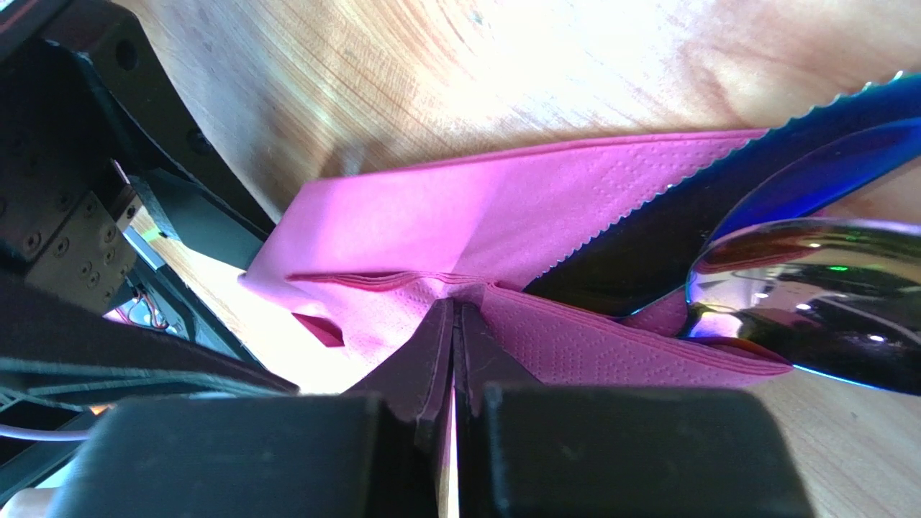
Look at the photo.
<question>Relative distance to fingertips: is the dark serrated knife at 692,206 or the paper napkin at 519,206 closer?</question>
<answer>the paper napkin</answer>
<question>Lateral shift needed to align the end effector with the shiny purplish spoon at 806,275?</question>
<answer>59 mm to the right</answer>
